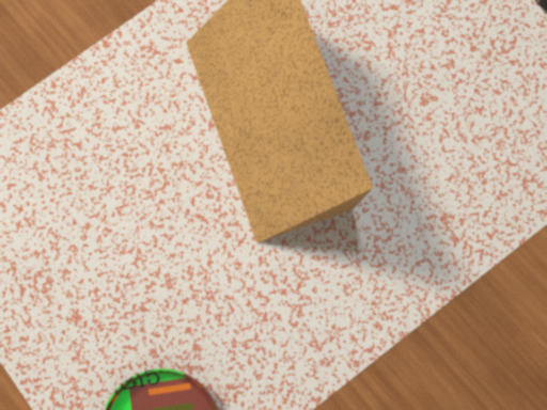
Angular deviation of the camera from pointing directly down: 8 degrees
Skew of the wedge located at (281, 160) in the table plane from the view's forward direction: 21 degrees
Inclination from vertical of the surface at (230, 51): 40 degrees
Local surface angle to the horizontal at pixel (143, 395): 0 degrees
